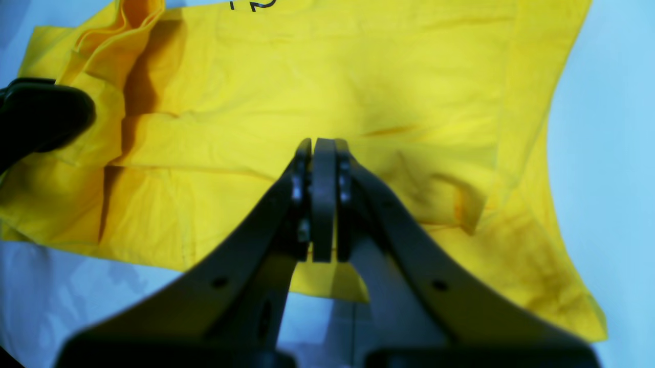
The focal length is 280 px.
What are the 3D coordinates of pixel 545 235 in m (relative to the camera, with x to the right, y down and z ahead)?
(0.122, 0.029, 0.156)

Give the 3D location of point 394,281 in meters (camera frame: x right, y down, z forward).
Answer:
(0.016, 0.023, 0.066)

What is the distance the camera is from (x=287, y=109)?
0.676 ft

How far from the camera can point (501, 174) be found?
16.1 cm

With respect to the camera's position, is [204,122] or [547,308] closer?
[547,308]

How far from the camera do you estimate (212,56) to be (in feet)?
0.74

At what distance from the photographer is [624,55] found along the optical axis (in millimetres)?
156

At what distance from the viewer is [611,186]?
152 millimetres

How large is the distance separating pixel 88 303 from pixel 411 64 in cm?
32.7

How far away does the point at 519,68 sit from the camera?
0.17 meters

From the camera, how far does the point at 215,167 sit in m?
0.21

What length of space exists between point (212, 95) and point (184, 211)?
0.310 ft

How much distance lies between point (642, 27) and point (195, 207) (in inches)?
12.12

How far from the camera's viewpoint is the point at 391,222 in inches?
2.98

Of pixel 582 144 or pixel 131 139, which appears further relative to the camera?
pixel 131 139

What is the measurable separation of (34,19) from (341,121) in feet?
1.24

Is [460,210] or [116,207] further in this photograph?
[116,207]

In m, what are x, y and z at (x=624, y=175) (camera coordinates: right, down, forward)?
(0.162, -0.005, 0.151)

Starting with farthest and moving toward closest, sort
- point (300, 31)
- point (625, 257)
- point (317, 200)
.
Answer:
point (300, 31)
point (625, 257)
point (317, 200)

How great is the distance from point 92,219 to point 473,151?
297 mm

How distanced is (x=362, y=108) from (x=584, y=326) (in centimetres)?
17.6

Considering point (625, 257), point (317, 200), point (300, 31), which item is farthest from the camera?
point (300, 31)

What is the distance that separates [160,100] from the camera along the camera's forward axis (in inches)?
9.42
